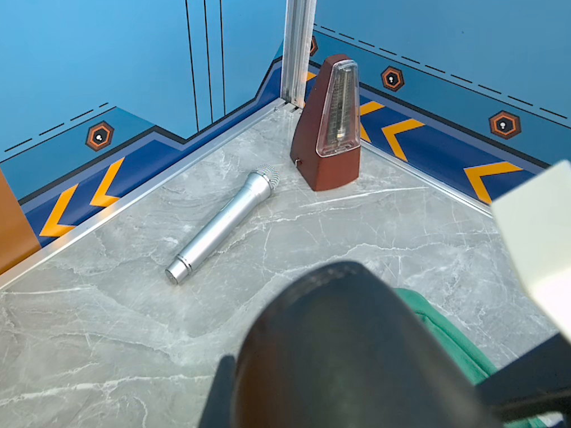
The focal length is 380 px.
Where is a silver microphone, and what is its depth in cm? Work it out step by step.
Pixel: (255, 191)
Opposite edges: (168, 275), (275, 169)
Size in the image = √((275 - 168)² + (275 - 169)²) = 151 px
True size ≈ 23.2 cm
Depth = focal length × true size / size in the image = 380 × 23.2 / 151 = 58.4 cm
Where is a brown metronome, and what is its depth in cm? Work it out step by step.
Pixel: (327, 149)
Opposite edges: (325, 59), (325, 190)
Size in the image = 190 - 59 = 131 px
True size ≈ 20.5 cm
Depth = focal length × true size / size in the image = 380 × 20.5 / 131 = 59.5 cm
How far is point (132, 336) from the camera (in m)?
0.469
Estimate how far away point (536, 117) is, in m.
0.582
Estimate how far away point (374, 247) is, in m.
0.568
